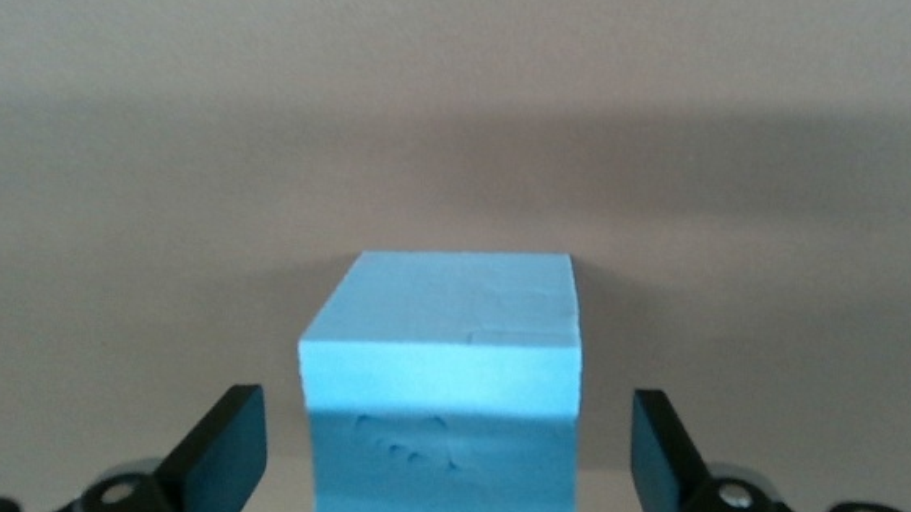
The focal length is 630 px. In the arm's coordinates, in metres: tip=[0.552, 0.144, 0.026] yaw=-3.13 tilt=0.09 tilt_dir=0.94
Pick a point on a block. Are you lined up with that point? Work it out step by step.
Block: pixel (444, 410)
Spot straight below the gripper: (454, 403)
Offset right in the picture ≈ 0.002 m
Offset up in the picture ≈ 0.017 m
Picture right, in the arm's axes = (cos(yaw), sin(yaw)) = (cos(-3.13), sin(-3.13)) = (-1.000, -0.012)
Picture up, in the arm's axes = (-sin(yaw), cos(yaw)) = (0.012, -1.000)
Move = offset right × picture right + offset up × picture up = 0.002 × (-1.000, -0.012) + 0.017 × (0.012, -1.000) = (-0.002, -0.017) m
New position = tip + move = (0.552, 0.144) + (-0.002, -0.017) = (0.550, 0.127) m
Distance to move = √((-0.002)² + (-0.017)²) = 0.017 m
Lined up (within 0.02 m)? 0.017 < 0.02, so yes
